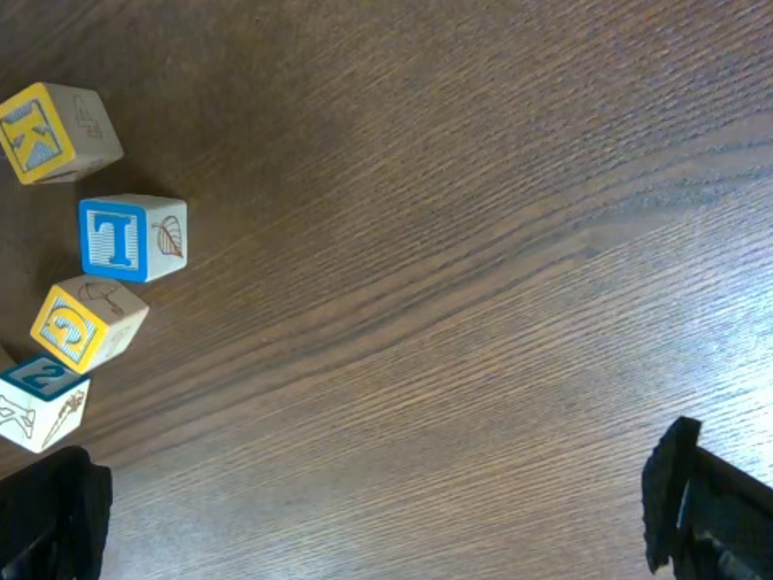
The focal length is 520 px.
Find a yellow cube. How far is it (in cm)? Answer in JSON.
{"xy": [90, 316], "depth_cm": 21.7}
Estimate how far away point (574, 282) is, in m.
0.20
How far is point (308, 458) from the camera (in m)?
0.25
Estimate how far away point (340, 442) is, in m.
0.24
